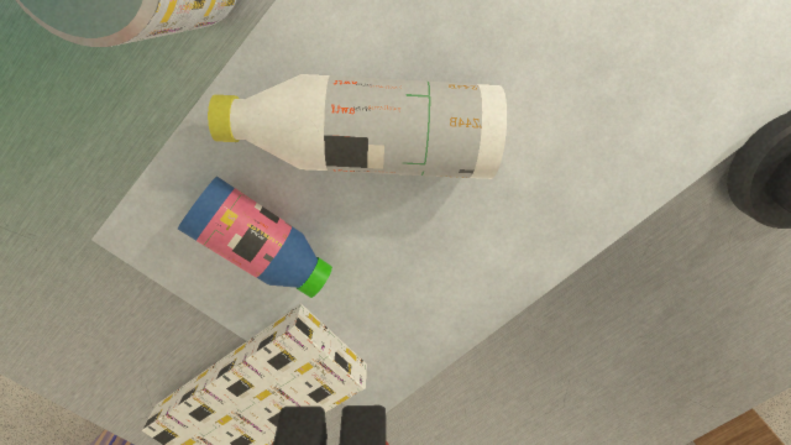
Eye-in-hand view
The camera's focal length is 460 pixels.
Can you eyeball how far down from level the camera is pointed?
About 63°

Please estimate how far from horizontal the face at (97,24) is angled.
About 0°

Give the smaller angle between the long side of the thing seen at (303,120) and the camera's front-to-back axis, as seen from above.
About 85°

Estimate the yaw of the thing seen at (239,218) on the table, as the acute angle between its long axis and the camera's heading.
About 49°

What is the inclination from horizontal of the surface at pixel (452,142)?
About 2°

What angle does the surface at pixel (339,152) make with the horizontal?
About 19°

